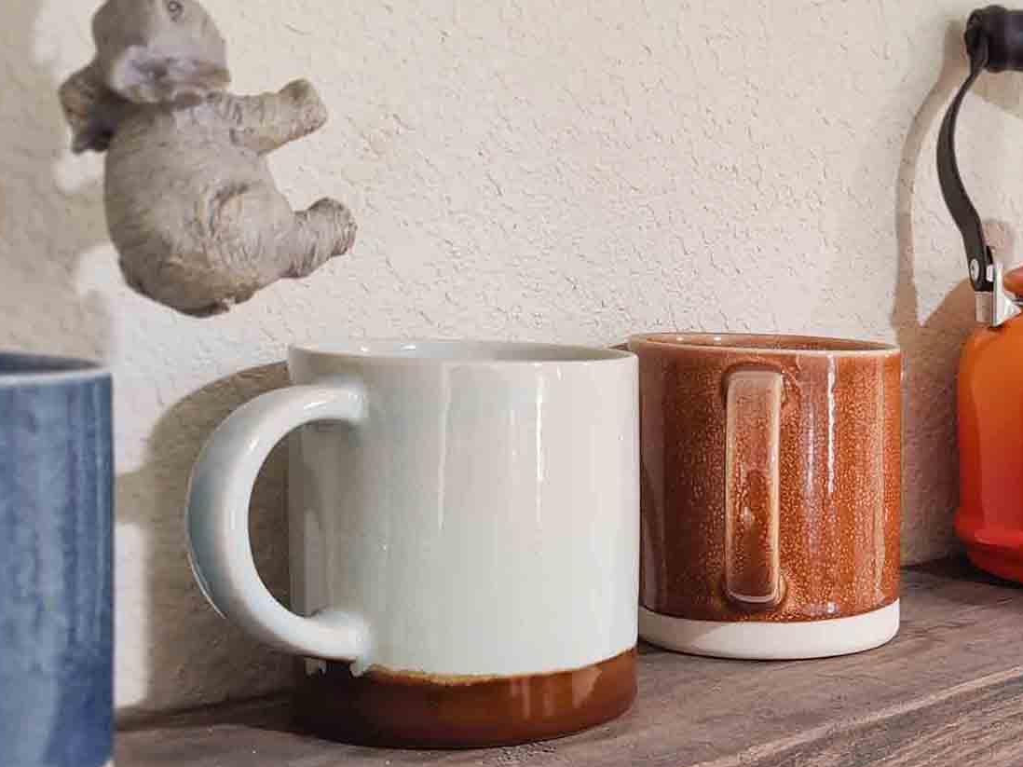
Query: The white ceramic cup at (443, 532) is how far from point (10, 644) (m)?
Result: 0.131 m.
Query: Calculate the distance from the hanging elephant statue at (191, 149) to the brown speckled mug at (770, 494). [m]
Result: 0.224 m.
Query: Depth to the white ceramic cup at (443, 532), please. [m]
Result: 0.575 m.
